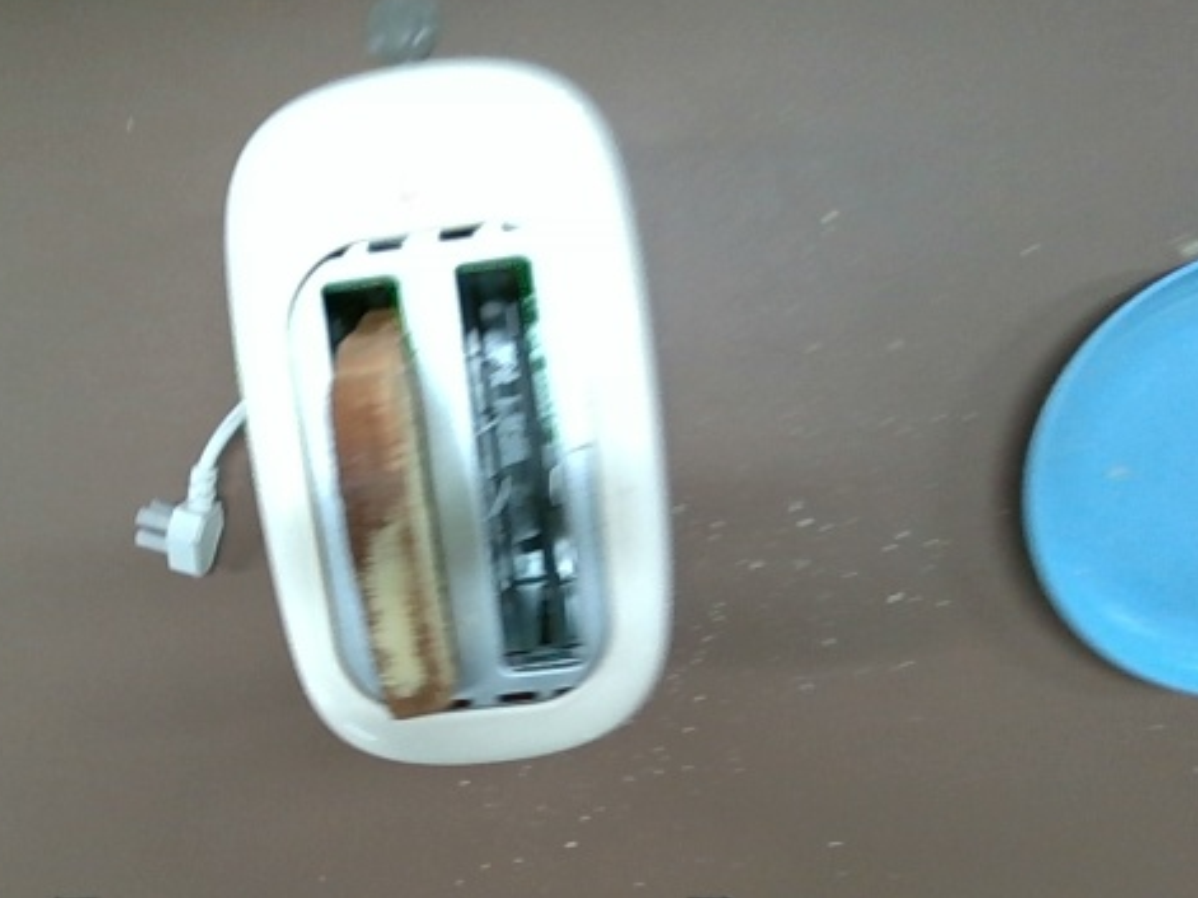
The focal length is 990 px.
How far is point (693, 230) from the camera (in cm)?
44.1
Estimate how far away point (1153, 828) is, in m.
0.474
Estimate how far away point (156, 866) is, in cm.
52.1
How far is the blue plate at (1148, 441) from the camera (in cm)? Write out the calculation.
Real size ≈ 16.9 cm
Edges: (1144, 291), (1144, 677)
Apparent size = 677 - 291 = 386 px
Distance from the camera = focal length * real size / apparent size = 990 * 16.9 / 386 = 43.3 cm
